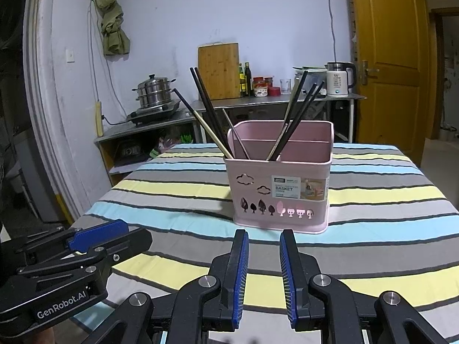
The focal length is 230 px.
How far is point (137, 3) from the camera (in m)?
1.210
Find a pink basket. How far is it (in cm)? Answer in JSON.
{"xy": [283, 194], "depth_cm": 30.5}
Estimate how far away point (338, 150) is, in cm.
61.5
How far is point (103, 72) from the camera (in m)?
1.249
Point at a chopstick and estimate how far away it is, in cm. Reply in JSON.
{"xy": [240, 140], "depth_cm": 33.3}
